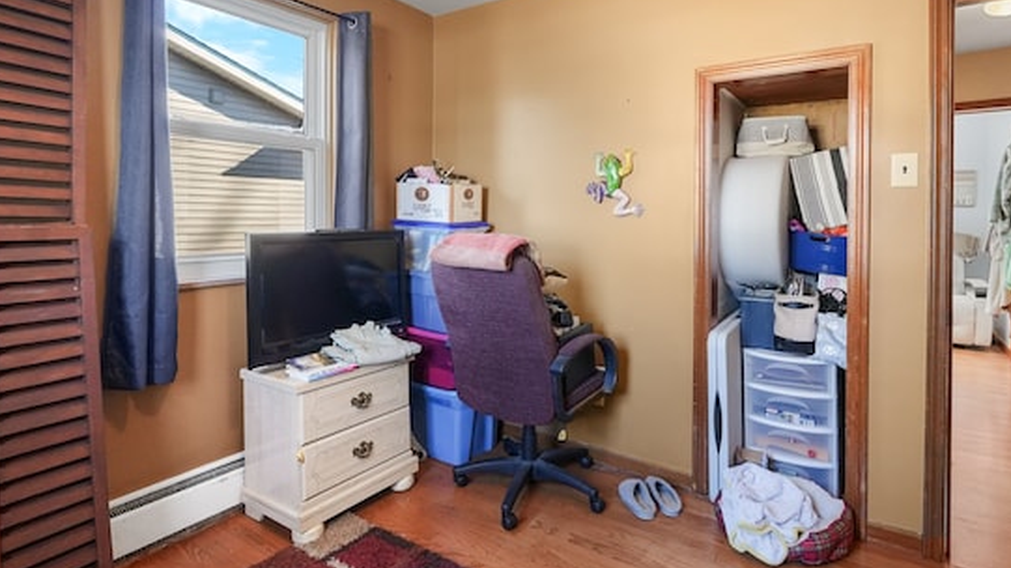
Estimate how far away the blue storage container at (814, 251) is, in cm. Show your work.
Opposite edges: (789, 253), (847, 253)
Actual span: about 25.2 cm
Apparent span = 847 - 789 = 58 px
Focal length: about 530 px
Distance = focal length * actual span / apparent span = 530 * 25.2 / 58 = 230.3 cm
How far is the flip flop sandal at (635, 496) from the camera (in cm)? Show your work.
Opposite edges: (627, 477), (647, 520)
Actual span: about 20.2 cm
Apparent span = sqrt((647 - 627)^2 + (520 - 477)^2) = 47 px
Distance = focal length * actual span / apparent span = 530 * 20.2 / 47 = 227.8 cm
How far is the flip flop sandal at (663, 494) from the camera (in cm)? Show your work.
Opposite edges: (655, 476), (676, 517)
Actual span: about 20.0 cm
Apparent span = sqrt((676 - 655)^2 + (517 - 476)^2) = 46 px
Distance = focal length * actual span / apparent span = 530 * 20.0 / 46 = 230.4 cm
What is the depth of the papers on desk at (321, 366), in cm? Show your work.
Opposite edges: (288, 376), (350, 361)
Actual span: about 25.0 cm
Apparent span = sqrt((350 - 288)^2 + (376 - 361)^2) = 64 px
Distance = focal length * actual span / apparent span = 530 * 25.0 / 64 = 207.0 cm
